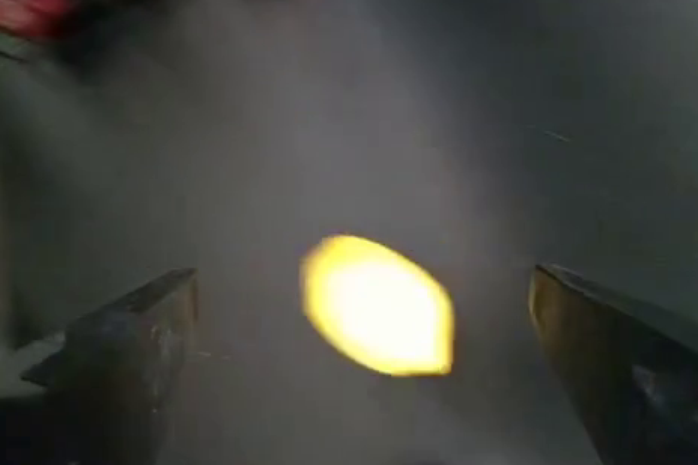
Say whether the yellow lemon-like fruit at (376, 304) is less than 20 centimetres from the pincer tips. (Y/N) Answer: Y
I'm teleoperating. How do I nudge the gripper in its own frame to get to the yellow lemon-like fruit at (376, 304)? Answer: 1.1 centimetres to the right, 5.7 centimetres down and 8.2 centimetres forward
